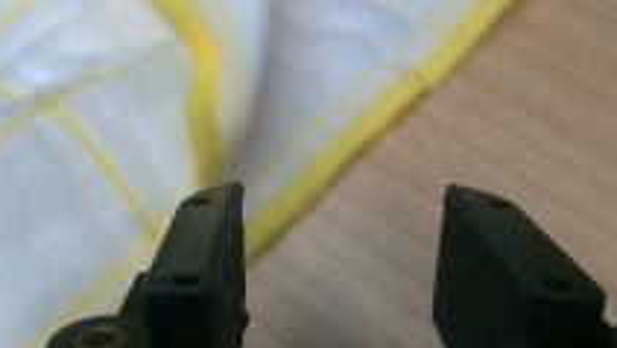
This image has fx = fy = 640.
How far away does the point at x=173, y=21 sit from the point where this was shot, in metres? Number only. 0.147
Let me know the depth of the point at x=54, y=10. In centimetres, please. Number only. 17.3
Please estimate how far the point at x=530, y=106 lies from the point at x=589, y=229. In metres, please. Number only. 0.035
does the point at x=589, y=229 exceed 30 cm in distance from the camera No.
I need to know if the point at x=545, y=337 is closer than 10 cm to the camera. Yes.
